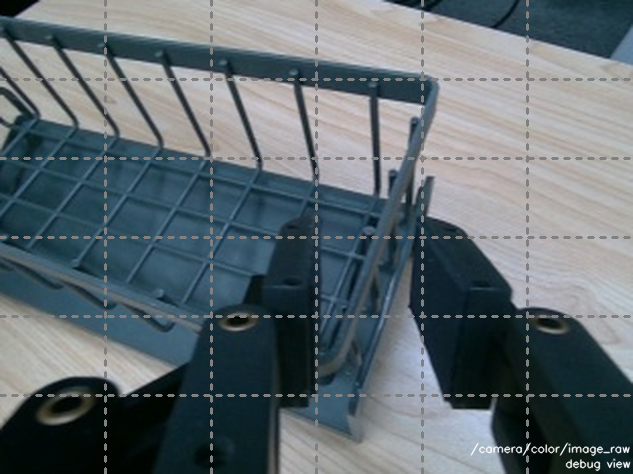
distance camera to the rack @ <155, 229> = 21.2 cm
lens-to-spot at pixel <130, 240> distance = 21.0 cm
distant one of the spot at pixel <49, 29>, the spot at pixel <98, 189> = the spot at pixel <98, 189>
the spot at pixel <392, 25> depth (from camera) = 30.8 cm
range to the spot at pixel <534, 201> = 21.8 cm
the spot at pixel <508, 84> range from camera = 26.2 cm
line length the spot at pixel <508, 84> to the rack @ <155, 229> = 21.8 cm
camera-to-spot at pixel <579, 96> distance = 24.9 cm
